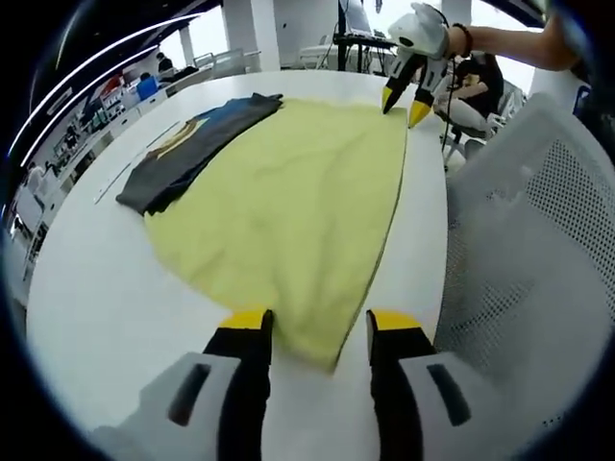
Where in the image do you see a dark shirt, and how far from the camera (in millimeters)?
[187, 150], 253 millimeters

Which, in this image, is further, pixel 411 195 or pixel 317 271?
pixel 411 195

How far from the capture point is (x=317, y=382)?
93mm

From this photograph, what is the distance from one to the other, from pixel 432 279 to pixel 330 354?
91 millimetres

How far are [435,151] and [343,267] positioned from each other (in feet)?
0.689

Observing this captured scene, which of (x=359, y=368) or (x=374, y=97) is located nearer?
(x=359, y=368)

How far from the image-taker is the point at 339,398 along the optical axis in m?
0.086

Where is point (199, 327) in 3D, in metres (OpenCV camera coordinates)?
(-0.083, 0.072, 0.113)

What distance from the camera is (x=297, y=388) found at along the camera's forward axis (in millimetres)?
91

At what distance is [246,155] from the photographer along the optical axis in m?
0.226

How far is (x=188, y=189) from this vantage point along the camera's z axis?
0.646ft

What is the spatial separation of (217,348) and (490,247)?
184 mm

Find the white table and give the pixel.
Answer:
(87, 299)

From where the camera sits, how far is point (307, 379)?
94 millimetres

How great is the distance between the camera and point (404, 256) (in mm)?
142

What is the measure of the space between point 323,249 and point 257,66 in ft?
12.561

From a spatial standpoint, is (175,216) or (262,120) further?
(262,120)

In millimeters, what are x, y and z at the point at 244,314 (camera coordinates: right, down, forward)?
(-40, 50, 100)

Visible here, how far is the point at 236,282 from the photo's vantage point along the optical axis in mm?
133
